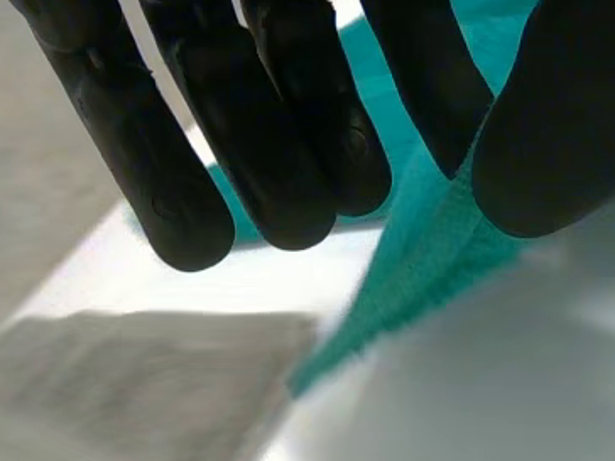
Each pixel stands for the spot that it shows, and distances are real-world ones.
| point (10, 130) ↔ point (81, 184) distance | 6.9 cm. |
| point (54, 368) or point (387, 448) farther away | Point (54, 368). |
| larger camera distance point (83, 353) or point (103, 247) | Point (103, 247). |
| distance from camera to point (108, 367) | 31.8 cm. |
